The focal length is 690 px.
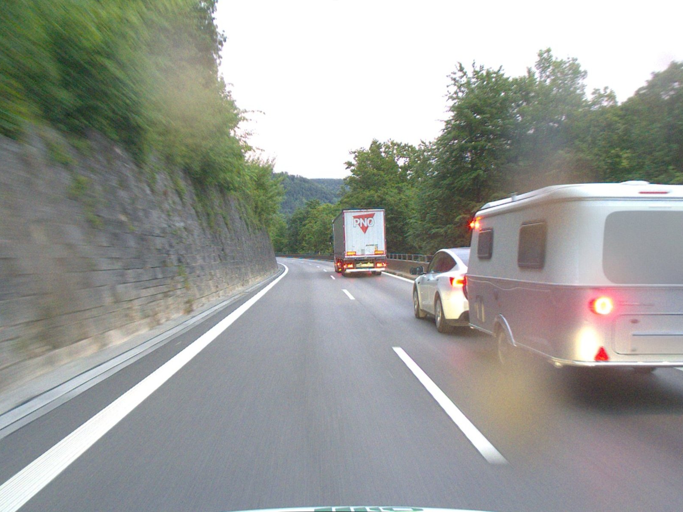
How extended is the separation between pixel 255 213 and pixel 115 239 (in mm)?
41539

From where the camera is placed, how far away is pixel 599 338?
20.0ft

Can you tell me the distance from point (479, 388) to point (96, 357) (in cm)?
559

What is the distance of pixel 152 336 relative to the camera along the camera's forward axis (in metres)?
13.1

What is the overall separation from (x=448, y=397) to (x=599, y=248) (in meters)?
2.26

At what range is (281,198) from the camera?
6257 cm

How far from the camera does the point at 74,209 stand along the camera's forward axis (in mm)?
11421

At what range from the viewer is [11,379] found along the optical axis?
7.68 m

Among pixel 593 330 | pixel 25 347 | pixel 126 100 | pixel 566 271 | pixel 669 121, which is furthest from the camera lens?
pixel 669 121

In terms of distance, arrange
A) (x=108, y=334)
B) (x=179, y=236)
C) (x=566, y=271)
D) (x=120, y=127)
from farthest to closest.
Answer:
(x=179, y=236) → (x=120, y=127) → (x=108, y=334) → (x=566, y=271)

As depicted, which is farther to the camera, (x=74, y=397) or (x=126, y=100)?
(x=126, y=100)

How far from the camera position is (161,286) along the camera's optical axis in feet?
52.5

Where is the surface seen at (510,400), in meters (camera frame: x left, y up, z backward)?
(-1.78, -1.44, -7.30)

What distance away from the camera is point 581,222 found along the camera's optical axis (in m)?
6.37

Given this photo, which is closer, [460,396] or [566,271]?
[566,271]

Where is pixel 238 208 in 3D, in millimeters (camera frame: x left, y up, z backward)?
(6139, 2683, -41159)

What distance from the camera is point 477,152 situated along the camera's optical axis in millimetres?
62859

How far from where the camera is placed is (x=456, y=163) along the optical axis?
65.4 meters

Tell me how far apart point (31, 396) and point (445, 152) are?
208 ft

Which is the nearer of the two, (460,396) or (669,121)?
(460,396)

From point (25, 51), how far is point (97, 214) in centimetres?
339

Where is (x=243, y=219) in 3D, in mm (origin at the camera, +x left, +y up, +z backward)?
(6221, 2238, -43488)

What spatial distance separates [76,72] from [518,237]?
949 centimetres
